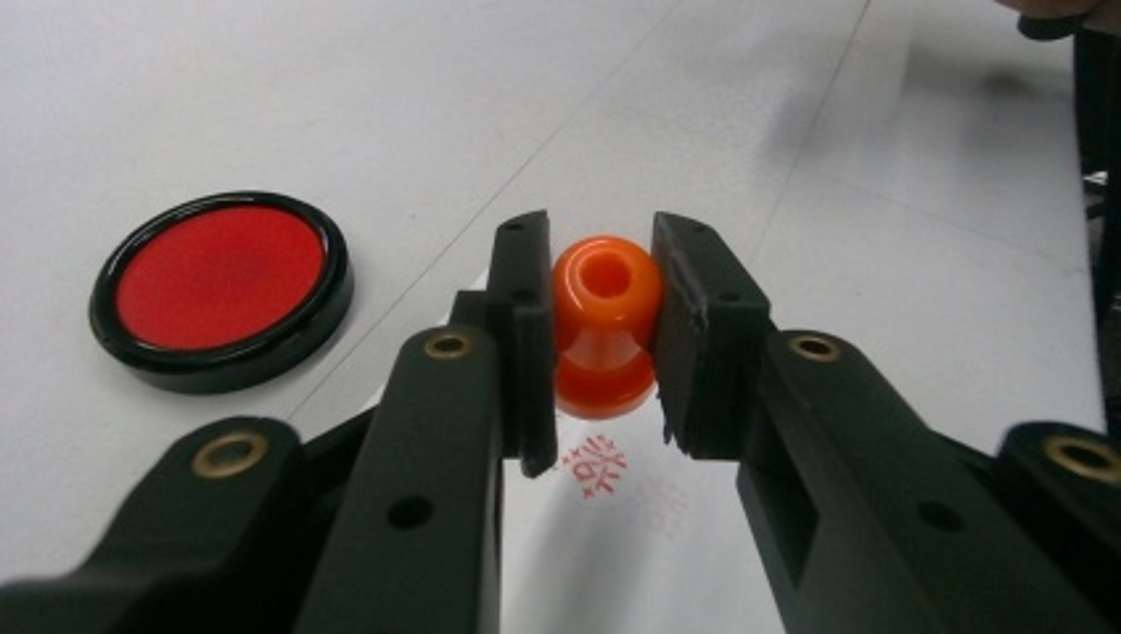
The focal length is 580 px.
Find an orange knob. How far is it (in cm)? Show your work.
Position in the image: (604, 270)
Opposite edges: (606, 236), (606, 416)
Span in the image = 416 − 236 = 180 px
Physical span ≈ 3.2 cm
Depth = focal length × physical span ÷ span in the image = 580 × 3.2 ÷ 180 = 10.3 cm
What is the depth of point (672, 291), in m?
0.093
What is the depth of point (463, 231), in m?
0.197
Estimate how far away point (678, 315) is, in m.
0.090
